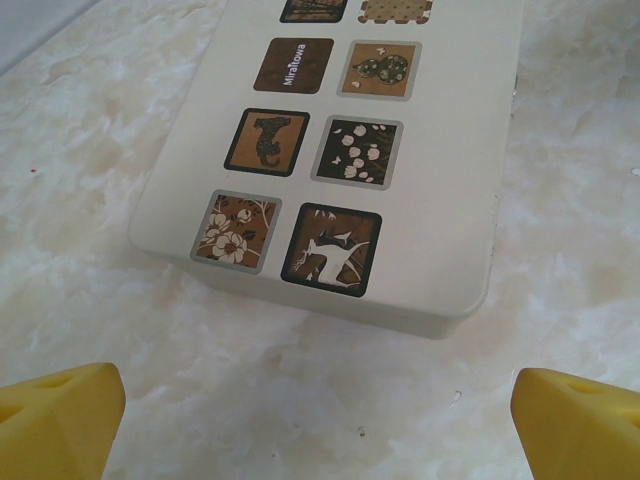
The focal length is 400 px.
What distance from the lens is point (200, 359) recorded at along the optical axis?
26.1cm

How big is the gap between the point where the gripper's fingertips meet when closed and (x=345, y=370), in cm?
15.1

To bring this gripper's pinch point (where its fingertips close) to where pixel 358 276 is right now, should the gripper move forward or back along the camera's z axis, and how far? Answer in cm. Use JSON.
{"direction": "forward", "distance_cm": 7.6}

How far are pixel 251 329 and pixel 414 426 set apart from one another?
0.12 meters

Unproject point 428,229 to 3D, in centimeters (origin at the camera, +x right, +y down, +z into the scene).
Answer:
(5.0, -0.6, 17.0)

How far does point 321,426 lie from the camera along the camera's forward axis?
229mm

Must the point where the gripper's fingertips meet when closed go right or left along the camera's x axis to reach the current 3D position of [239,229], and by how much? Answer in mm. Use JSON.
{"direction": "left", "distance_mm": 37}

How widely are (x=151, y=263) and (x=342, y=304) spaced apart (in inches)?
6.90

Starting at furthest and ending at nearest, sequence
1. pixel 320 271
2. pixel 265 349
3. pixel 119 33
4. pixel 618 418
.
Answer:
pixel 119 33 > pixel 265 349 > pixel 320 271 > pixel 618 418

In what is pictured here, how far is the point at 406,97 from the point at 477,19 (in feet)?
0.19

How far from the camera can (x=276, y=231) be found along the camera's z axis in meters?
0.19

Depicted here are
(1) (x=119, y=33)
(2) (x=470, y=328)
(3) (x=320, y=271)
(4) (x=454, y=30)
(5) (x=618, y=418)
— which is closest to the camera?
(5) (x=618, y=418)

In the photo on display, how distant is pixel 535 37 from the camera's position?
0.29m

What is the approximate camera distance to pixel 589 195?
24.2 centimetres

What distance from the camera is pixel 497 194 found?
0.17 m

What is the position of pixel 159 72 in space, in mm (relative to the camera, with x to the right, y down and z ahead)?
(-147, -163, 372)

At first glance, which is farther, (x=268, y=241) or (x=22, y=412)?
(x=268, y=241)

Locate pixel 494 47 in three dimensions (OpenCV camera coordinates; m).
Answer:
(0.090, -0.098, 0.194)

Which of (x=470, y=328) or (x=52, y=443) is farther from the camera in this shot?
(x=470, y=328)

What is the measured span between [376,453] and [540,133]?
230 mm

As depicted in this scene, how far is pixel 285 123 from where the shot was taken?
0.679 feet

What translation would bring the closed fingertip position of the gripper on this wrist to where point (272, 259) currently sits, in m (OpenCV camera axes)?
(-0.020, -0.027, 0.088)

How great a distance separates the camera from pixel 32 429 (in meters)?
0.07

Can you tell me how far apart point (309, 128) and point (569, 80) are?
7.99 inches

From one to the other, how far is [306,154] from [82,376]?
0.471 feet

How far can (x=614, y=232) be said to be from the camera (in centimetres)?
23.1

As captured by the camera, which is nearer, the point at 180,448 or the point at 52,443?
the point at 52,443
